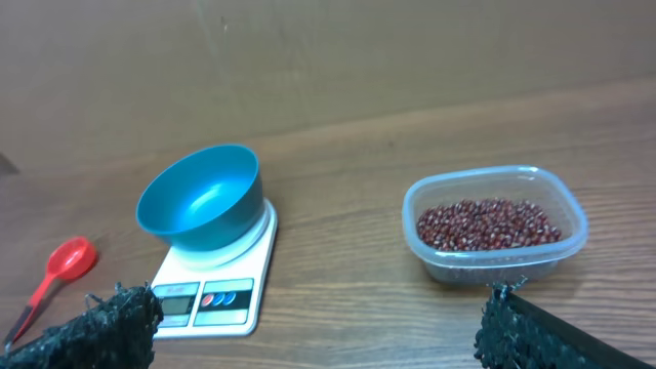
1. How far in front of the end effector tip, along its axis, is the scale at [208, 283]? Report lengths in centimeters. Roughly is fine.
25
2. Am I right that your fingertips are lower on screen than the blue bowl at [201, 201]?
yes
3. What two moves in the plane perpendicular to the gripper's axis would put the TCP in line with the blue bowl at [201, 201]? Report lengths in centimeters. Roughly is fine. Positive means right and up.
[-19, -16]
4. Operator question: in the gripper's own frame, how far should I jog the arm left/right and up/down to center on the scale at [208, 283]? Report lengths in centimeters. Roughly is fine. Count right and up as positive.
[-14, -21]
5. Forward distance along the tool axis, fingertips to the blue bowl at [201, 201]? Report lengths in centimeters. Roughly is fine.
37
